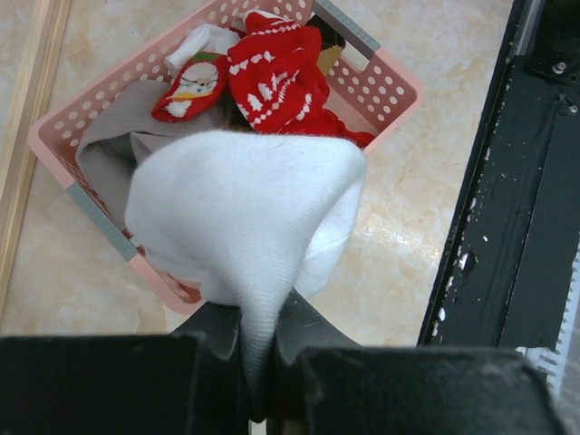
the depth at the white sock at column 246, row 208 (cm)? about 8.6 cm
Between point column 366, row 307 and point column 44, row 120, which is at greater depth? point column 366, row 307
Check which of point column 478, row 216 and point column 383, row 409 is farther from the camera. point column 478, row 216
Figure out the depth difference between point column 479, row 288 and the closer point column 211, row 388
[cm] about 36.7 cm
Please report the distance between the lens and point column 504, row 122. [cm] about 46.6 cm
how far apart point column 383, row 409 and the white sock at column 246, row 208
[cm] about 6.1 cm
